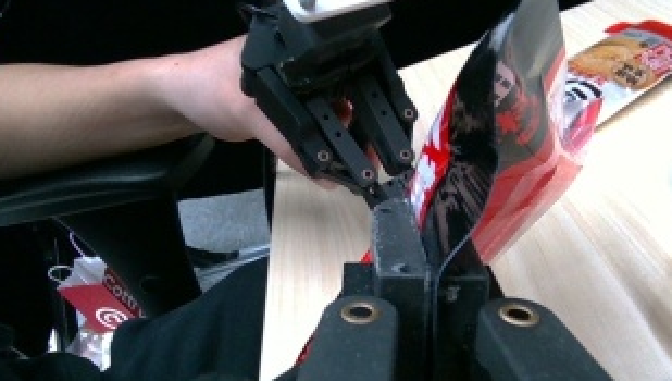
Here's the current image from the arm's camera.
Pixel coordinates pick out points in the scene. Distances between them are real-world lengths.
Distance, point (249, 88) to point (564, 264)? 18.0 cm
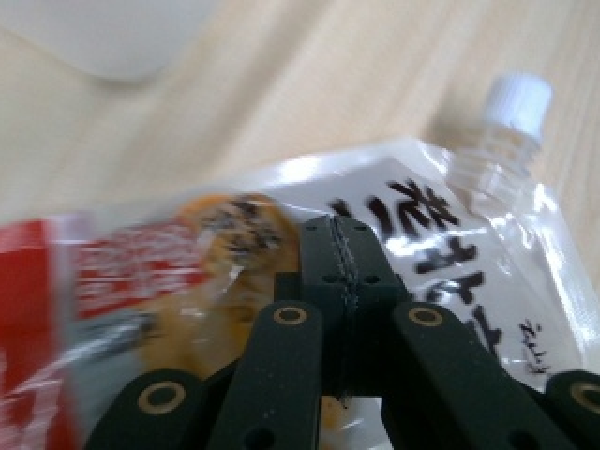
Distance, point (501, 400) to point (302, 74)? 11.6 cm
